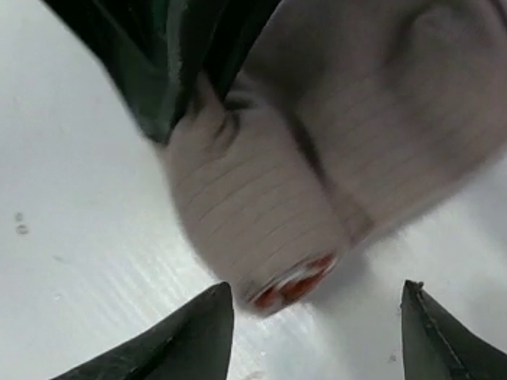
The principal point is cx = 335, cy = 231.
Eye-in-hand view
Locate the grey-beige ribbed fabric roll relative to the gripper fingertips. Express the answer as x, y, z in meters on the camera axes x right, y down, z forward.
(0.020, -0.064, 0.029)
